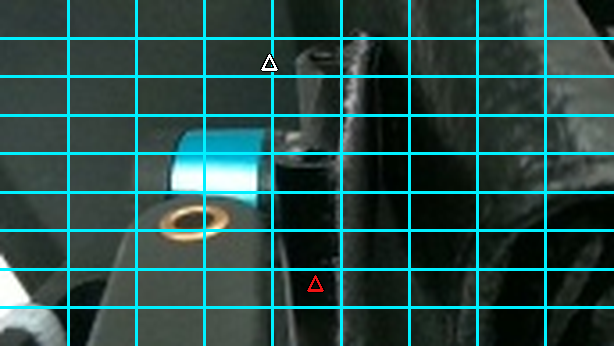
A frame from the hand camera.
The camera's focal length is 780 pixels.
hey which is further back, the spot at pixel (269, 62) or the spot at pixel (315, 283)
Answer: spot at pixel (269, 62)
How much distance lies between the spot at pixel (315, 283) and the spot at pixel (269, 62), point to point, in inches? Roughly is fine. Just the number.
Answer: 5
